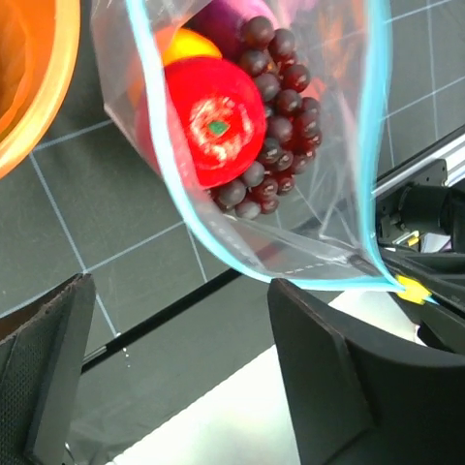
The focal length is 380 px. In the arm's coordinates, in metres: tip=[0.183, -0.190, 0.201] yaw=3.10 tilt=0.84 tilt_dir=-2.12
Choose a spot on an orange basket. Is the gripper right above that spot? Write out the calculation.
Orange basket: pixel (23, 41)
Where the gripper would land: (71, 222)
Gap right in the image ≈ -0.043 m
Gap up in the image ≈ 0.100 m
Image right, in the arm's axes = (cos(yaw), sin(yaw)) = (cos(3.10), sin(3.10)) = (-0.999, 0.042)
Image up, in the arm's axes = (-sin(yaw), cos(yaw)) = (-0.042, -0.999)
Move = gap right × image right + gap up × image up = -0.043 × (-0.999, 0.042) + 0.100 × (-0.042, -0.999) = (0.039, -0.102) m
New position = tip + move = (0.183, -0.190) + (0.039, -0.102) = (0.222, -0.292) m
Distance to move = √(0.039² + (-0.102)²) = 0.109 m
Lined up (within 0.02 m)? 0.109 ≥ 0.02, so no
